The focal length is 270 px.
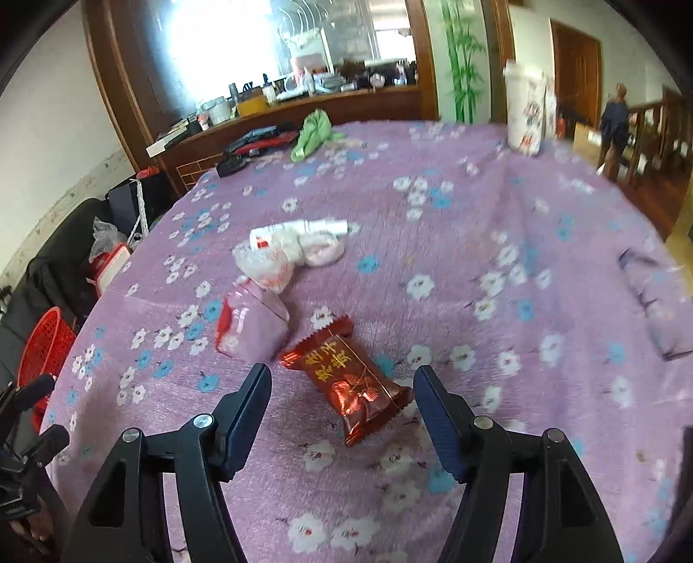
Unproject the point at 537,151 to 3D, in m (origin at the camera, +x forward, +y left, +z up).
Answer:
(0.345, -0.376, 0.283)

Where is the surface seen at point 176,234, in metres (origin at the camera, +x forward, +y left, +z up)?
(0.371, 0.275, 0.106)

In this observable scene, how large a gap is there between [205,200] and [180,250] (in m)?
0.159

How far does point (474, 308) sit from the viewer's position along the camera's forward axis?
184 mm

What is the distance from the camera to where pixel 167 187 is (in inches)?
41.88

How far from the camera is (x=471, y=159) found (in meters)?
0.356

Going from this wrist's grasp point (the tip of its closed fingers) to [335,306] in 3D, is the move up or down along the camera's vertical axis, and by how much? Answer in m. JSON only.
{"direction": "up", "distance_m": 0.031}

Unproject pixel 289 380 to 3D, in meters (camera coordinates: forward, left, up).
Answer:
(0.176, 0.037, -0.057)

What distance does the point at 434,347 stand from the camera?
0.172 m

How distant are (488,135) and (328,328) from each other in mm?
563

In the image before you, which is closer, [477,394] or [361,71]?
[477,394]

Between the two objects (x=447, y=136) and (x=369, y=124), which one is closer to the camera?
(x=447, y=136)

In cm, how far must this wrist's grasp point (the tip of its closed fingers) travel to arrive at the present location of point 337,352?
2.2

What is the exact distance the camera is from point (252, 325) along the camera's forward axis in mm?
166

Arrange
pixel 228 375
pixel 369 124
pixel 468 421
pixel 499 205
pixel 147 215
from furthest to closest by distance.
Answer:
pixel 147 215, pixel 369 124, pixel 499 205, pixel 228 375, pixel 468 421

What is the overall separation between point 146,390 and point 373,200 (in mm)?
324

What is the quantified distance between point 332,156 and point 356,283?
1.102 feet

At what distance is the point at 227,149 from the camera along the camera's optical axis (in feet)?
1.768

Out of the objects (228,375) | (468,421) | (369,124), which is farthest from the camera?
(369,124)

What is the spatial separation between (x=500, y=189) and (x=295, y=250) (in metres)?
0.278

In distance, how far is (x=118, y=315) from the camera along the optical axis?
0.269 meters

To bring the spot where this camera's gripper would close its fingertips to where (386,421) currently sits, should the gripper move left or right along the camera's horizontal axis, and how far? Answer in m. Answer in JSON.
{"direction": "right", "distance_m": 0.024}

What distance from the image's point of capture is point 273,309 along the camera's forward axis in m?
0.175

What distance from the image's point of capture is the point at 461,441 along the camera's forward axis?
0.065 m

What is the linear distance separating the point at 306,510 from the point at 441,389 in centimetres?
10.9

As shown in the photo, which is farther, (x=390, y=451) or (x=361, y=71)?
(x=361, y=71)

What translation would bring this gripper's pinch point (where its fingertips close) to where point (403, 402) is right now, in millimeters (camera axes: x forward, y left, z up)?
(9, -33, -22)
